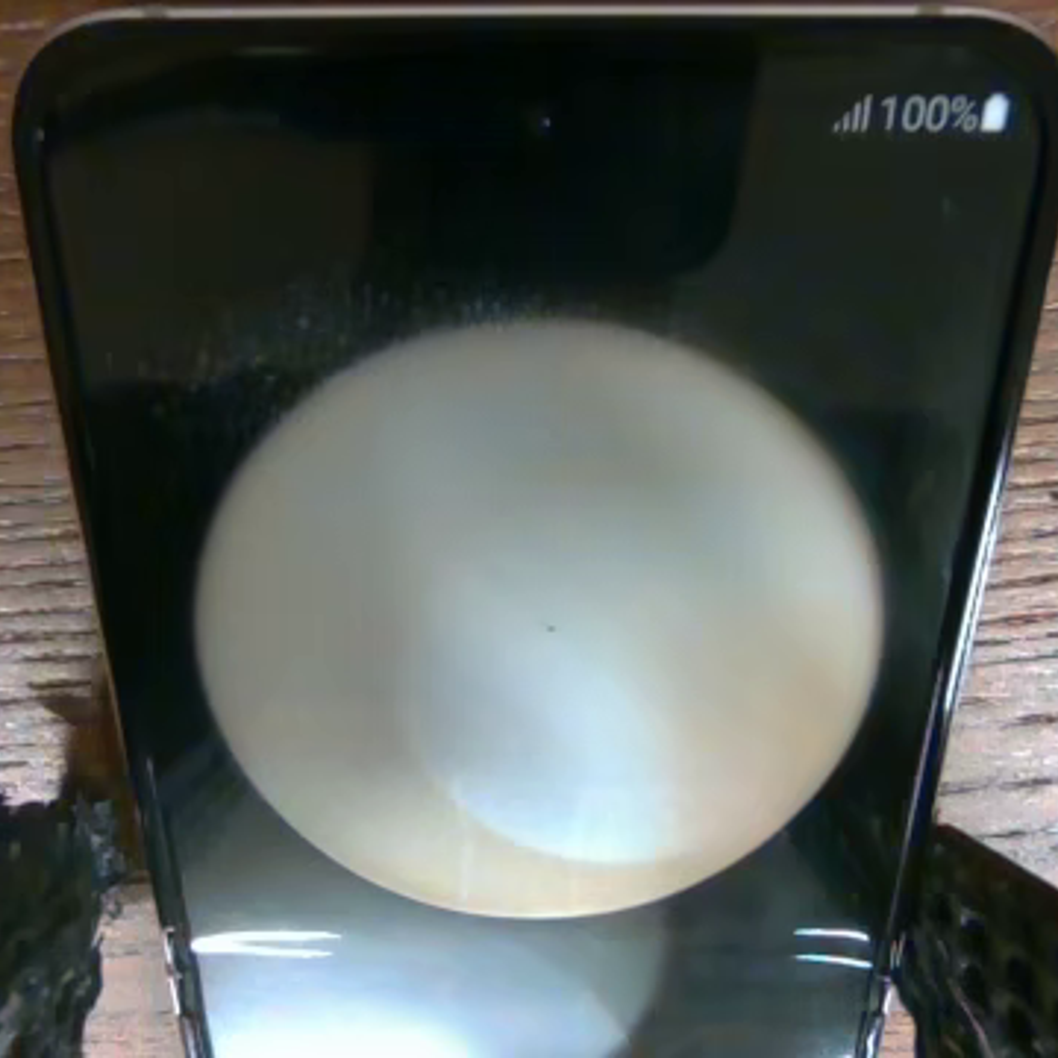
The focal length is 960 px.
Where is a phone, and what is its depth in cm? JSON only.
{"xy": [545, 289], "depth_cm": 6.8}
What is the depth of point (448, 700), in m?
0.077
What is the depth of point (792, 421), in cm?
7.1
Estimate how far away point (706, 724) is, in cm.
7.8
